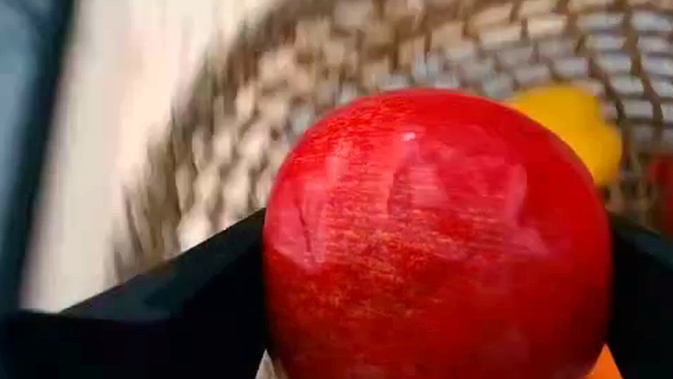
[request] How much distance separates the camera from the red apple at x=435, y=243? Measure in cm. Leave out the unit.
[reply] 8.0
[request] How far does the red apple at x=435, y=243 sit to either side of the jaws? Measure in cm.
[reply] 0.3 to the left
